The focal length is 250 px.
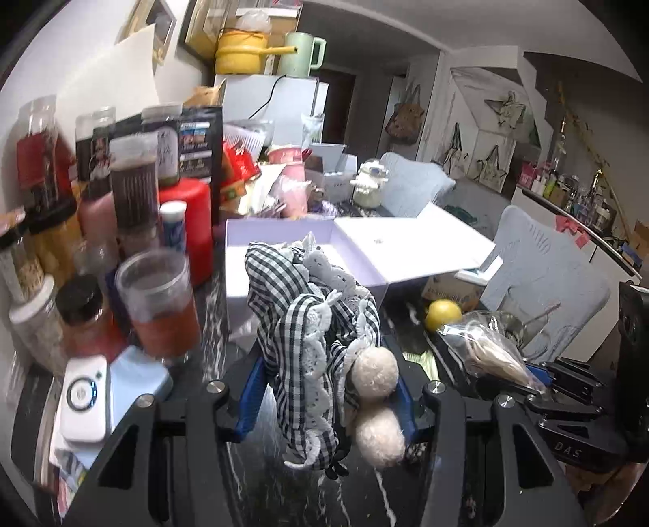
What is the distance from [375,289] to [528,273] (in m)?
0.568

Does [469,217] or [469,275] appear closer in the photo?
[469,275]

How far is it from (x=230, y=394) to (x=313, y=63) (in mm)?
1281

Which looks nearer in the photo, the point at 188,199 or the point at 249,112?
the point at 188,199

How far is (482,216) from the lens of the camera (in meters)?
1.991

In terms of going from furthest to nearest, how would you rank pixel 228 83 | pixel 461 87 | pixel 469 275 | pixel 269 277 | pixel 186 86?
pixel 461 87
pixel 228 83
pixel 186 86
pixel 469 275
pixel 269 277

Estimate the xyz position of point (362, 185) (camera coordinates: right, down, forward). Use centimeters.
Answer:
(12.5, -28.5, 76.3)

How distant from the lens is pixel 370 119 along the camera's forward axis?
3.020 m

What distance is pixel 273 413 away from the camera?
0.226 m

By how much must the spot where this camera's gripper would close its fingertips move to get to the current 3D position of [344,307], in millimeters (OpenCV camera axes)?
(9, -20, -24)

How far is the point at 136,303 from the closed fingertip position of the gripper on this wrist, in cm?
18.2

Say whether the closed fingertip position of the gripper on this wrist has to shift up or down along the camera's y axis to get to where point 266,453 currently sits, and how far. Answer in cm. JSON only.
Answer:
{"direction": "down", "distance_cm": 13.5}

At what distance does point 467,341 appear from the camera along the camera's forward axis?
0.151 meters

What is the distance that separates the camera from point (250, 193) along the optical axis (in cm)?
50.7

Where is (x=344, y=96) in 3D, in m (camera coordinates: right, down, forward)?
(0.332, -2.820, 3.206)

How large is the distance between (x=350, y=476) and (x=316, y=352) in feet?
0.633

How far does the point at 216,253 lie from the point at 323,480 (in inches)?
16.20

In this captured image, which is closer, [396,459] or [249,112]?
[396,459]

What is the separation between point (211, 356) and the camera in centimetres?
26.6

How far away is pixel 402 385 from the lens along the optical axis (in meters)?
0.080

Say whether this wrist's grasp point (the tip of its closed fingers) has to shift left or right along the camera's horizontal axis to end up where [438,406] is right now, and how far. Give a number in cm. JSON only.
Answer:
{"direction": "right", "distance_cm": 3.8}

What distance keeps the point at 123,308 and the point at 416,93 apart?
8.873 ft

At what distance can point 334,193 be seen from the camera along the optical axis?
0.764m

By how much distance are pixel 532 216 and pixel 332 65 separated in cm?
350.5

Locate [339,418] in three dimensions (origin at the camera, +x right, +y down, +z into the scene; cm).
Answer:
(0.6, 5.4, 8.2)

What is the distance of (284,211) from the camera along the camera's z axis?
1.667ft

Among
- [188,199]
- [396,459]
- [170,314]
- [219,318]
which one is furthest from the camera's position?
[219,318]
